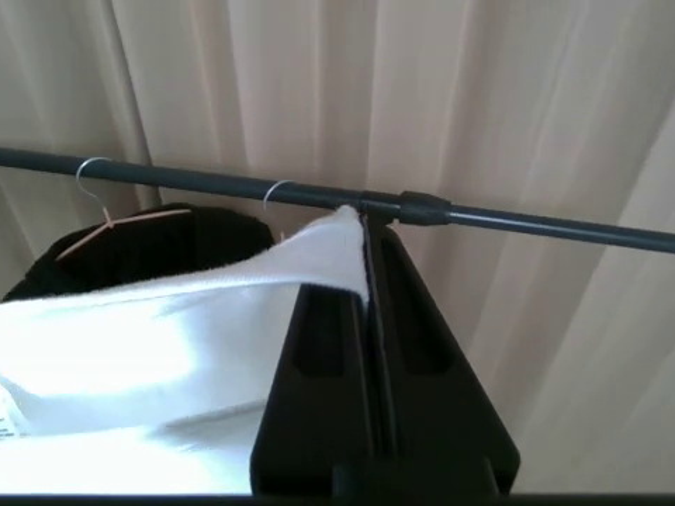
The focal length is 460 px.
The image puts point column 667, row 224 at a depth of 28.1 inches.
The camera depth at point column 248, row 250 is 27.7 inches.
The range from the camera to point column 28, row 245 is 41.6 inches.
From the viewpoint of this photo, point column 159, row 170 is 20.5 inches away.
The extra depth of point column 11, row 186 over point column 447, row 142 is 8.0 inches.
